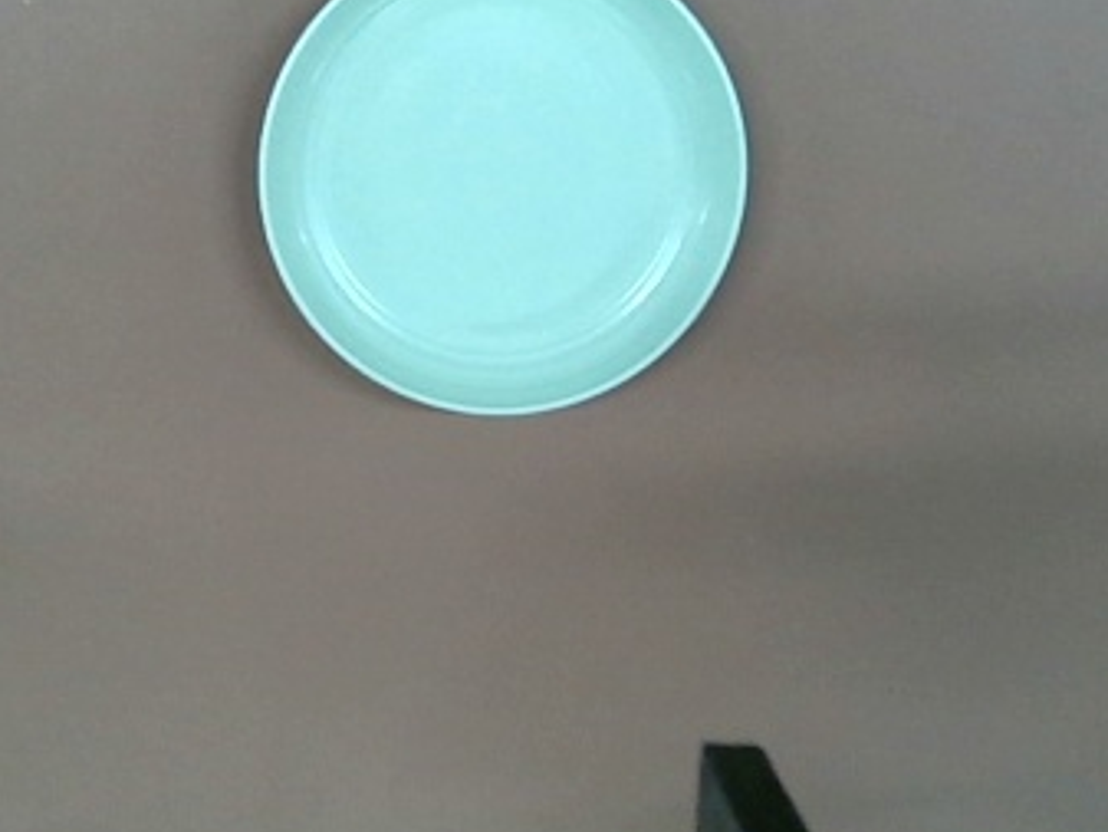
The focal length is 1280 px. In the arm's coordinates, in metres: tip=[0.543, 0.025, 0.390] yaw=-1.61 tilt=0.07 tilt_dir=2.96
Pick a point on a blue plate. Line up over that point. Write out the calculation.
Blue plate: at (501, 156)
Going straight down, the gripper lands at: (394, 279)
Offset right in the picture ≈ 0.046 m
Offset up in the picture ≈ 0.052 m
Picture right, in the arm's axes = (cos(yaw), sin(yaw)) = (cos(-1.61), sin(-1.61)) = (-0.039, -0.999)
Picture up, in the arm's axes = (-sin(yaw), cos(yaw)) = (0.999, -0.039)
Move = offset right · picture right + offset up · picture up = 0.046 · (-0.039, -0.999) + 0.052 · (0.999, -0.039) = (0.050, -0.048) m
Goal = tip + move = (0.543, 0.025) + (0.050, -0.048) = (0.593, -0.023) m
Length of the move = √(0.050² + (-0.048)²) = 0.069 m
Lined up before moving (within 0.02 m)? 0.069 ≥ 0.02, so no
